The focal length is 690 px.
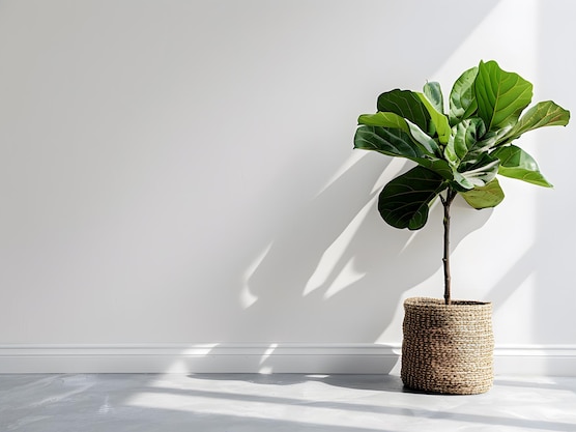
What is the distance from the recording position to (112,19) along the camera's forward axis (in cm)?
275

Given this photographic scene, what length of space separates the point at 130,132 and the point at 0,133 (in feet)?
1.70

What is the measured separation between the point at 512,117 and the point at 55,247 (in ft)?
5.87

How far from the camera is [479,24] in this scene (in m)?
2.71

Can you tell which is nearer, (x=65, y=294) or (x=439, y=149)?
(x=439, y=149)

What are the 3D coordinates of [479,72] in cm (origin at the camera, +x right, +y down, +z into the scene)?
(63, -48, 227)

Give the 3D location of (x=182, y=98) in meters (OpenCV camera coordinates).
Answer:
(-0.42, -0.46, 2.74)

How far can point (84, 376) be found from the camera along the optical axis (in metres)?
2.63

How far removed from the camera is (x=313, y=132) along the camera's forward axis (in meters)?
2.72

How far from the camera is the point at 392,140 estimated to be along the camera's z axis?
240 centimetres

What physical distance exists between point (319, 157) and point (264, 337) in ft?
2.41

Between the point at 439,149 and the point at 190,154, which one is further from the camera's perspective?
the point at 190,154

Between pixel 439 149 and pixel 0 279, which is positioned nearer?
pixel 439 149

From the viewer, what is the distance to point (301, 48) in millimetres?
2730

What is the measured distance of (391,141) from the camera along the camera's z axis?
2.40 m

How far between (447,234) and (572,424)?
77cm

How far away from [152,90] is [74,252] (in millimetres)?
711

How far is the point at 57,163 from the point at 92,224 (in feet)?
0.92

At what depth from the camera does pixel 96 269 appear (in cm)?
273

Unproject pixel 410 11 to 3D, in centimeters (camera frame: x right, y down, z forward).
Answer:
(49, -81, 272)

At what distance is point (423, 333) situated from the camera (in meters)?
2.35
